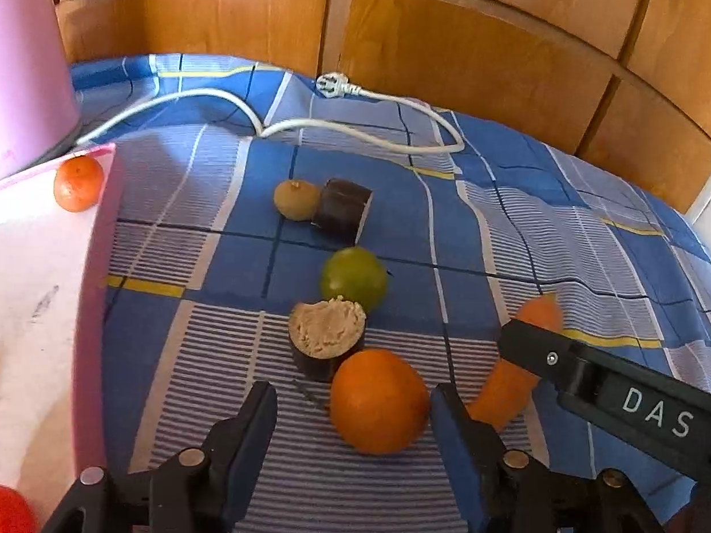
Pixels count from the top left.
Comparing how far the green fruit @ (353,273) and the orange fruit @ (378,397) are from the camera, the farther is the green fruit.
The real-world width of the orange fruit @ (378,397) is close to 4 cm.
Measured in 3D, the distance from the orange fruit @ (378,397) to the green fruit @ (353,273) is 6 cm.
